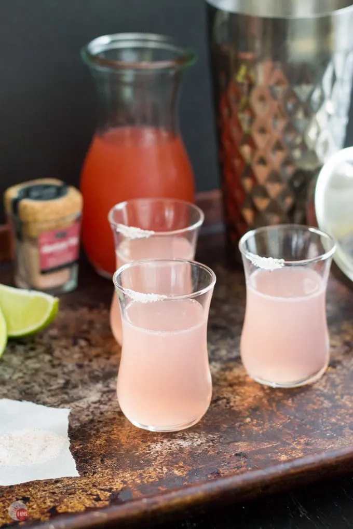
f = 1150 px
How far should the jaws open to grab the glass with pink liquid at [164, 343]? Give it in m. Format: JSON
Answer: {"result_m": 0.040}
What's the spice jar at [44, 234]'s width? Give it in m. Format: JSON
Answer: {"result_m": 0.040}
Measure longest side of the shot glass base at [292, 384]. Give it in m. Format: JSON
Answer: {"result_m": 0.035}
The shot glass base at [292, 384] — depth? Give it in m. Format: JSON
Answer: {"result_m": 0.598}
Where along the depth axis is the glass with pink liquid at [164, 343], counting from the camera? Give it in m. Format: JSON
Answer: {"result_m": 0.550}
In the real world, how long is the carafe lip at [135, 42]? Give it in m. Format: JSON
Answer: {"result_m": 0.068}
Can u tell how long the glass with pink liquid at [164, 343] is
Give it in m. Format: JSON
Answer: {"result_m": 0.083}
